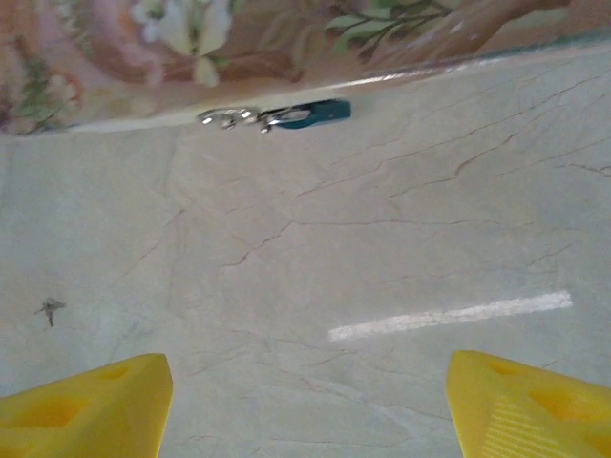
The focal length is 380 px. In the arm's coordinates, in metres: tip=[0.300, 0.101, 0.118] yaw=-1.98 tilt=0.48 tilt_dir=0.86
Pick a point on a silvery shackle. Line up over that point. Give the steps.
Silvery shackle: at (229, 117)
Spot straight below the gripper: (404, 235)
Error right in the image ~ -0.042 m
Error up in the image ~ 0.059 m
Image right, in the arm's axes = (cos(yaw), sin(yaw)) = (cos(-1.98), sin(-1.98)) = (-0.398, -0.917)
Image up, in the arm's axes = (-sin(yaw), cos(yaw)) = (0.917, -0.398)
Move = error right * image right + error up * image up = -0.042 * (-0.398, -0.917) + 0.059 * (0.917, -0.398) = (0.071, 0.015) m
Target = tip + move = (0.300, 0.101) + (0.071, 0.015) = (0.371, 0.116) m
Distance to move = sqrt(0.071**2 + 0.015**2) = 0.073 m
Lined up to begin with (within 0.02 m)? 0.073 >= 0.02, so no
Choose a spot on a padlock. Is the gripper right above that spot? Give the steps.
Padlock: at (310, 114)
Spot straight below the gripper: (404, 235)
Error right in the image ~ -0.032 m
Error up in the image ~ 0.058 m
Image right, in the arm's axes = (cos(yaw), sin(yaw)) = (cos(-1.98), sin(-1.98)) = (-0.398, -0.917)
Image up, in the arm's axes = (-sin(yaw), cos(yaw)) = (0.917, -0.398)
Move = error right * image right + error up * image up = -0.032 * (-0.398, -0.917) + 0.058 * (0.917, -0.398) = (0.066, 0.006) m
Target = tip + move = (0.300, 0.101) + (0.066, 0.006) = (0.366, 0.107) m
Distance to move = sqrt(0.066**2 + 0.006**2) = 0.066 m
Lined up (within 0.02 m)? 0.066 >= 0.02, so no
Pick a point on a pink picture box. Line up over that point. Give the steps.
Pink picture box: at (286, 38)
Spot straight below the gripper: (404, 235)
Error right in the image ~ -0.015 m
Error up in the image ~ 0.078 m
Image right, in the arm's axes = (cos(yaw), sin(yaw)) = (cos(-1.98), sin(-1.98)) = (-0.398, -0.917)
Image up, in the arm's axes = (-sin(yaw), cos(yaw)) = (0.917, -0.398)
Move = error right * image right + error up * image up = -0.015 * (-0.398, -0.917) + 0.078 * (0.917, -0.398) = (0.077, -0.017) m
Target = tip + move = (0.300, 0.101) + (0.077, -0.017) = (0.377, 0.084) m
Distance to move = sqrt(0.077**2 + (-0.017)**2) = 0.079 m
Lined up to begin with (within 0.02 m)? 0.079 >= 0.02, so no
